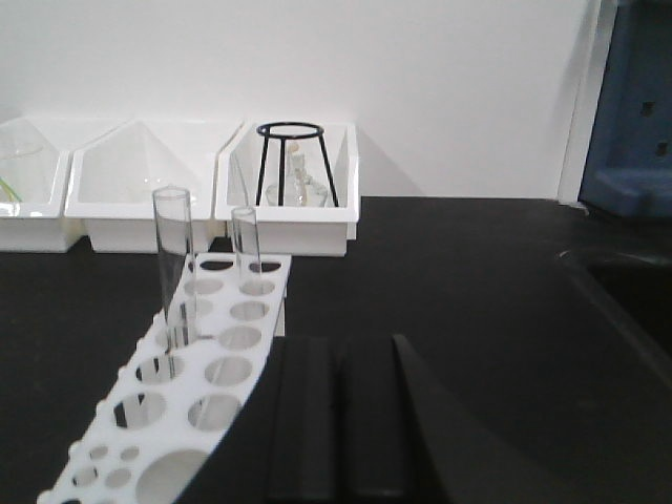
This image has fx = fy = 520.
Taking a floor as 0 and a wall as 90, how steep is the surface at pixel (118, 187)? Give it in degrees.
about 87 deg

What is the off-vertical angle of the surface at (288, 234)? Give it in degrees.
about 13 deg

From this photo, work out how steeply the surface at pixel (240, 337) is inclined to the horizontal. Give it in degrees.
about 5 deg

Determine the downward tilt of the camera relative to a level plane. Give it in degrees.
about 26 deg

